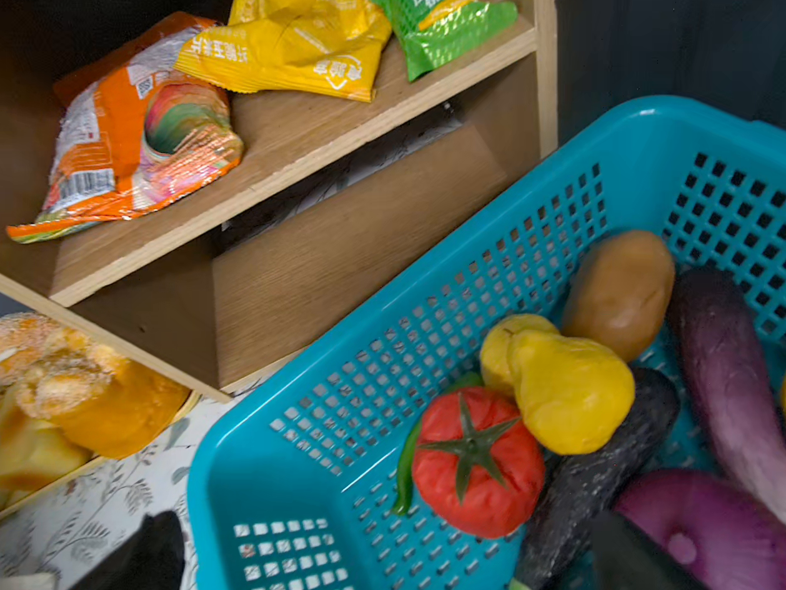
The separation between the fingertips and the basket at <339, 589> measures 18.9 cm.
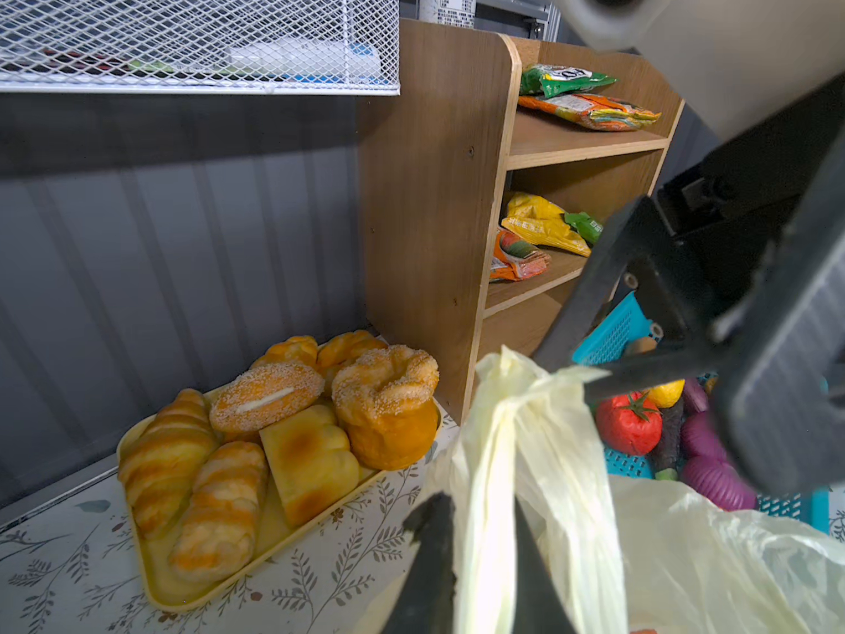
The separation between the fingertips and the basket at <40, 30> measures 32.2 cm.
